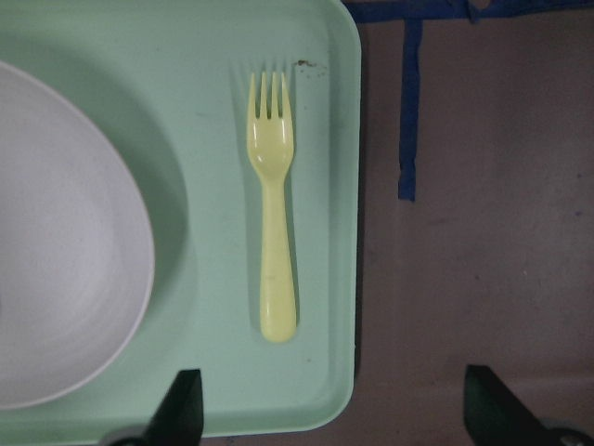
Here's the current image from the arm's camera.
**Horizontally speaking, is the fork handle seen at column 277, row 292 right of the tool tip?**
no

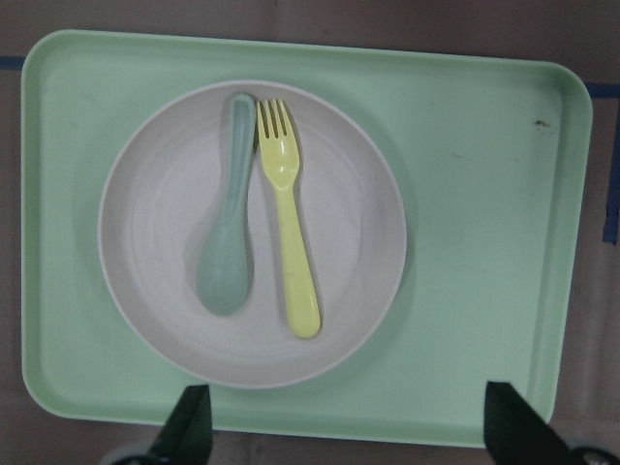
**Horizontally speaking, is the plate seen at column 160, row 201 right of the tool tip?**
no

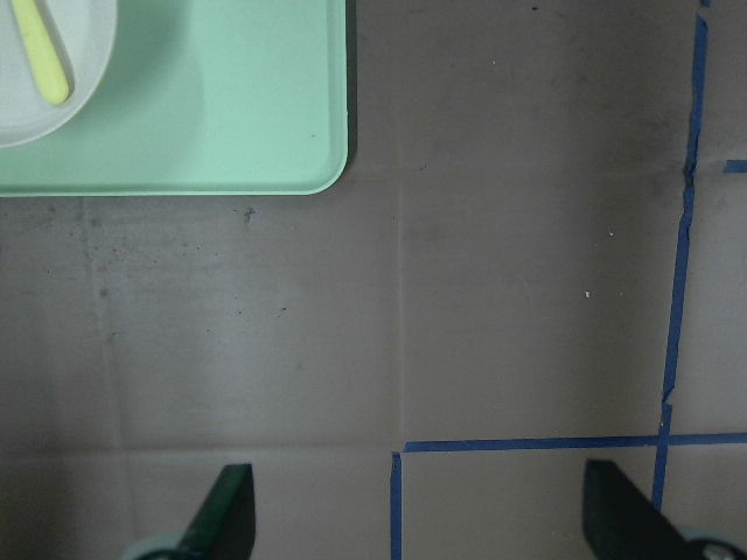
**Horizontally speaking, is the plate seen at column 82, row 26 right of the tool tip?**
no

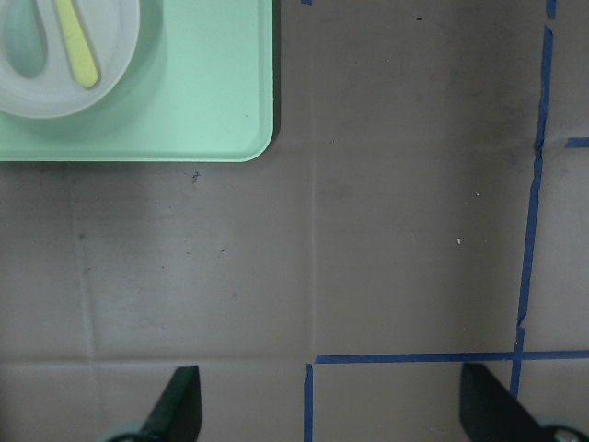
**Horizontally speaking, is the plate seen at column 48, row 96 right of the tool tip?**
no

